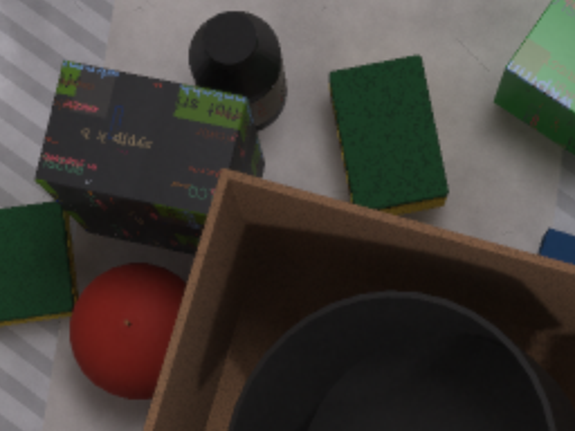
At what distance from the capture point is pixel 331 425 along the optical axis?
32.78 inches

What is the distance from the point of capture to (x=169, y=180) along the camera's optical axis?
0.779 m

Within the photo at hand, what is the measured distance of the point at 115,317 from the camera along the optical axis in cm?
85.3

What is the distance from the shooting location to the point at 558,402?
73.4 centimetres

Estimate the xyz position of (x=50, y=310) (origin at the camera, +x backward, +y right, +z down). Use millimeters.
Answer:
(-906, -143, 58)

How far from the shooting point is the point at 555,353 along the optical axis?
909mm

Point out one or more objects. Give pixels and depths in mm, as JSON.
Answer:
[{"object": "bottle", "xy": [241, 63], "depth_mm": 842}]

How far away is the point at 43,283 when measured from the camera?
35.78 inches

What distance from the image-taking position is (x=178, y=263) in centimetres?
93.3

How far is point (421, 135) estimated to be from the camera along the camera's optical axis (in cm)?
90.2
